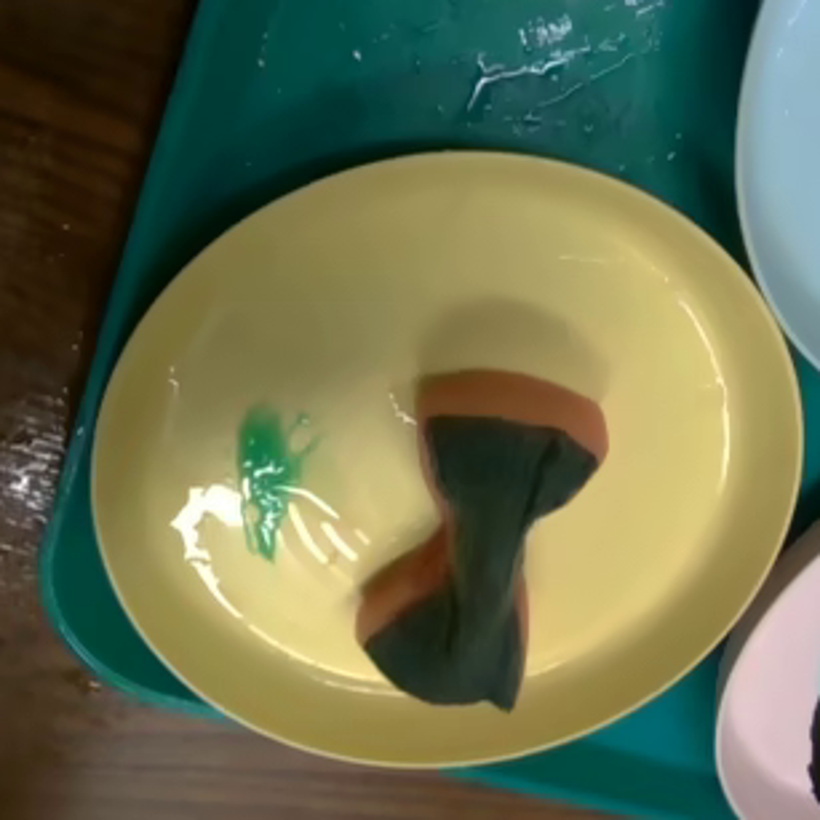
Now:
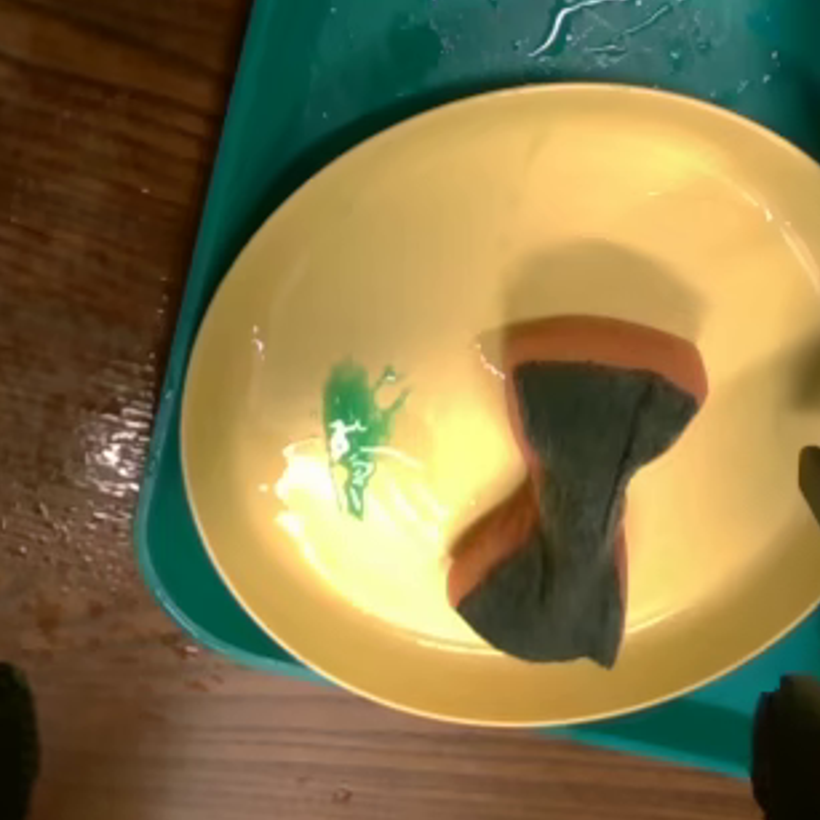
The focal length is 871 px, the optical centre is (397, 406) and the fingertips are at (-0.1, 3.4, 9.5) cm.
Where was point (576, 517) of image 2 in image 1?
[482, 565]
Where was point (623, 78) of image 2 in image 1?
[538, 149]
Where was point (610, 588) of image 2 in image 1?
[511, 634]
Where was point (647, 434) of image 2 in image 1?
[550, 488]
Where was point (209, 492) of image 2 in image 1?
[118, 528]
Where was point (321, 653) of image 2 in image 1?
[225, 691]
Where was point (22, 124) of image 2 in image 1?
out of view
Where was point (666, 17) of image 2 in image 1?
[579, 93]
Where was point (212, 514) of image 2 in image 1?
[120, 549]
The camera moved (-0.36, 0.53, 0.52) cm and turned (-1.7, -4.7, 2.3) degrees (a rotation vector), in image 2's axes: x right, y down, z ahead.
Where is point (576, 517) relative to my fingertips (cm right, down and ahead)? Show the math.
Same point in image 1: (482, 565)
Lens distortion: small
Without the rotation = (482, 565) rotated by (1.7, 4.7, -2.3) degrees = (560, 535)
Disparity in y = 535 - 517 = 18 px
Pixels from centre = 535 - 406 = 129 px
Depth = (focal length × move down - pixels from centre × move ahead) / disparity = (871 × 0.53 - 129 × 0.52) / 18 = (461.63 - 67.08) / 18 = 394.55 / 18 = 21.9 cm
Right of the camera = (x - centre x) × depth / focal length = (576 - 397) × 21.9 / 871 = 4.5 cm
Down from the camera = (y - centre y) × depth / focal length = (517 - 406) × 21.9 / 871 = 2.8 cm
Offset = (right, down, depth) - fingertips = (4.5, 2.8, 21.9) - (-0.1, 3.4, 9.5) = (4.6, -0.6, 12.4) cm
Between the fingers? no
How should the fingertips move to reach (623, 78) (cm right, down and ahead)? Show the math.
Same point in image 1: (538, 149)
Lens distortion: small
Without the rotation = (538, 149) rotated by (1.7, 4.7, -2.3) degrees = (603, 109)
Disparity in y = 109 - 78 = 31 px
Pixels from centre = 109 - 406 = -297 px
Depth = (focal length × move down - pixels from centre × move ahead) / disparity = (871 × 0.53 - (-297) × 0.52) / 31 = (461.63 - (-154.44)) / 31 = 616.07 / 31 = 19.9 cm
Right of the camera = (x - centre x) × depth / focal length = (623 - 397) × 19.9 / 871 = 5.2 cm
Down from the camera = (y - centre y) × depth / focal length = (78 - 406) × 19.9 / 871 = -7.5 cm
Offset = (right, down, depth) - fingertips = (5.2, -7.5, 19.9) - (-0.1, 3.4, 9.5) = (5.3, -10.9, 10.4) cm
Between the fingers? no
